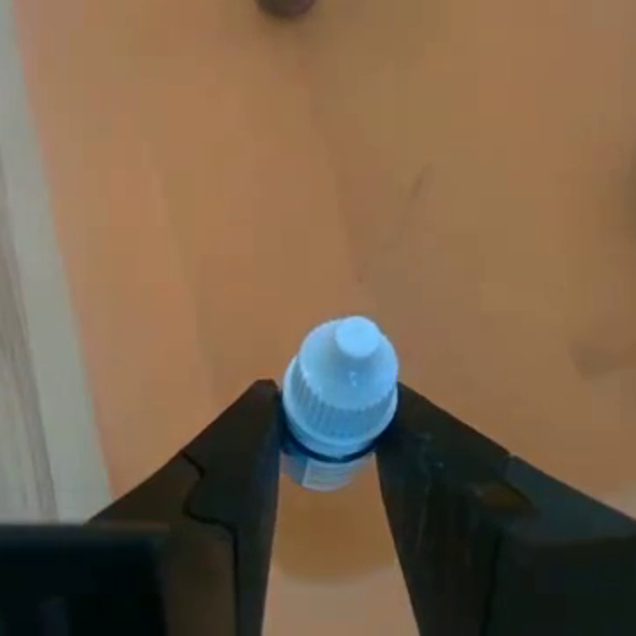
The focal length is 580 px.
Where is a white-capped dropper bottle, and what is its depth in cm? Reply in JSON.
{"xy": [341, 377], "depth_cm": 8.2}
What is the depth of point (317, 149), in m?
0.165
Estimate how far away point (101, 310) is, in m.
0.159
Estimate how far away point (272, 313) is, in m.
0.156
